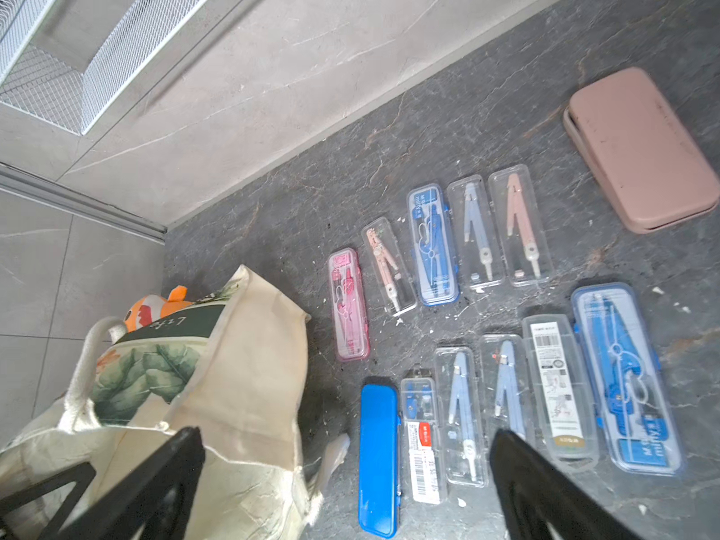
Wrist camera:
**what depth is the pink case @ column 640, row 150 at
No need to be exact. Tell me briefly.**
Somewhere near 32 centimetres.

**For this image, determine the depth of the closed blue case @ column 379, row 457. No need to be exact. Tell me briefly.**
Depth: 38 centimetres.

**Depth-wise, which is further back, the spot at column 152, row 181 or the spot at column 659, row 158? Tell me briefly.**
My answer is the spot at column 152, row 181.

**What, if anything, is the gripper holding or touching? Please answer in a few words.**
Nothing visible; the jaws appear empty.

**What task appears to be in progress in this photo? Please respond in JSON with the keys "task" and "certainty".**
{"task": "sorting or packing cases of drawing compasses beside an open bag", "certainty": "moderate"}

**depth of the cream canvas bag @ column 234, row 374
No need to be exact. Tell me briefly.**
That's 31 centimetres.

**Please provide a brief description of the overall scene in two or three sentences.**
Several slim cases, many of them transparent and containing pink or blue drawing compasses, are laid out in two rough rows on a dark, veined surface. An open cream bag with a printed picture of green leaves stands to the left, and a pink case lies at the upper right. Two dark gripper jaws are visible at the lower edge, and light grey tiled or stone-like surfaces are in the background.

